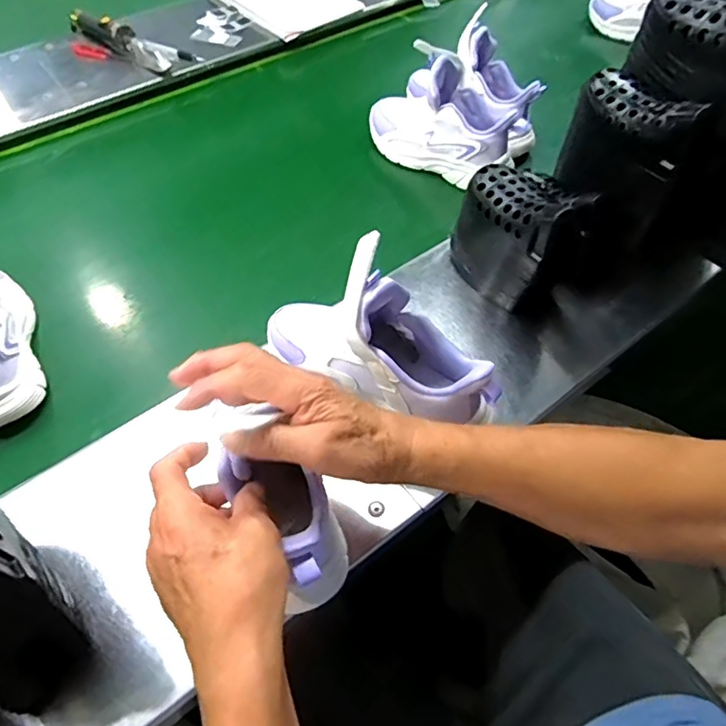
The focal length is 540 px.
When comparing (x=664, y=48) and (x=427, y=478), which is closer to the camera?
(x=427, y=478)

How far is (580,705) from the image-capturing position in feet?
1.741

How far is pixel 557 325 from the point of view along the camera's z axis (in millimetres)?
576

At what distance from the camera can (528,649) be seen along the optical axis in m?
0.579

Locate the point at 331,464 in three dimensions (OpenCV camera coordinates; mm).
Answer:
(-20, 63, 335)

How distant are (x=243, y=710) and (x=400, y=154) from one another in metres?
0.709

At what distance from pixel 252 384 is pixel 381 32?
3.182ft

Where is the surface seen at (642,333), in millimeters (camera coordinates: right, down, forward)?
(294, -31, 564)

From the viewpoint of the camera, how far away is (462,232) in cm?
56.3

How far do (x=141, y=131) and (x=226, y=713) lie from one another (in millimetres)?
846

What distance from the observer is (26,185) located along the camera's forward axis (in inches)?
30.86

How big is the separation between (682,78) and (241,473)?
0.560 m

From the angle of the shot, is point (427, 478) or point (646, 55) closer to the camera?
point (427, 478)

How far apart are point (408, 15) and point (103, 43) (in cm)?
57.3

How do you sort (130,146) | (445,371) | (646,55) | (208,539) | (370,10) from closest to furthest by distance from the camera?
(208,539)
(445,371)
(646,55)
(130,146)
(370,10)

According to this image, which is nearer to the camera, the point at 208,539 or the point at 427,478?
the point at 208,539

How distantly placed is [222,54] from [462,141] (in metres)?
0.498

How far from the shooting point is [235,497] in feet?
1.211

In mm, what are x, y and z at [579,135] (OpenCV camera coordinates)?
(237, -249, 587)

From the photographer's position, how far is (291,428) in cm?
33.8

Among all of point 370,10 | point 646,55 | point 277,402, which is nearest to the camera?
point 277,402

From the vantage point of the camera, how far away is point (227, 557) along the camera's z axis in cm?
30.0

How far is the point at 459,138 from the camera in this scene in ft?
2.350
